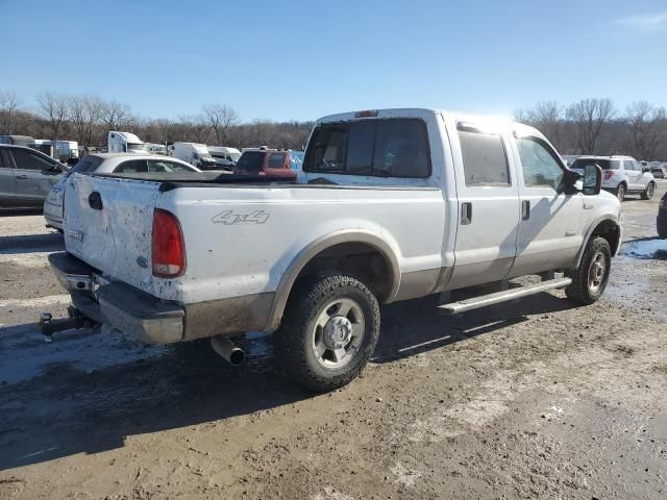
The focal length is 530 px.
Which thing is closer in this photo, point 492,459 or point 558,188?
point 492,459

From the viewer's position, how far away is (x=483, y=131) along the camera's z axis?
4910mm

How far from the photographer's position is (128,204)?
323cm

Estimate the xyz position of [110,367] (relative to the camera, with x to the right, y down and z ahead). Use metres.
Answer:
(-1.77, 0.93, 4.21)

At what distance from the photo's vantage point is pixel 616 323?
584cm

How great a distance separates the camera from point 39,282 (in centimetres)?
672

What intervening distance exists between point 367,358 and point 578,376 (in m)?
1.82

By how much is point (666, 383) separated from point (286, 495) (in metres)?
3.34

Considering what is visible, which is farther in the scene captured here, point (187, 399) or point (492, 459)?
point (187, 399)

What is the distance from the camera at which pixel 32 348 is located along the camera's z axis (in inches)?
179

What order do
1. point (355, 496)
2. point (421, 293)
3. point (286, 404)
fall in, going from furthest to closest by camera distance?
point (421, 293) > point (286, 404) > point (355, 496)

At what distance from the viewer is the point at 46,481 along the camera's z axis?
2766 millimetres

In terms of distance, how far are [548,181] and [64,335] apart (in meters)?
5.02

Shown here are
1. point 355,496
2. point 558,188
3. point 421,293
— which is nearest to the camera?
point 355,496

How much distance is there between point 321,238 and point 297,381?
1044 mm

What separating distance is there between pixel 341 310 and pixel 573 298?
3856mm

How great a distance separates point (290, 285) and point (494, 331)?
2.87 m

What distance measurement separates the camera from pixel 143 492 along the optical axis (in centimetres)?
271

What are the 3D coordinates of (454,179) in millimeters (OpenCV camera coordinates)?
(1027, -595, 4473)

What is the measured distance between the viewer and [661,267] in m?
9.20

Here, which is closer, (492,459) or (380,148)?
(492,459)

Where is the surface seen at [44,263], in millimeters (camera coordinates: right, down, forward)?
(-4299, 194, 7863)

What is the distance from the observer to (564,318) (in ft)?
19.6
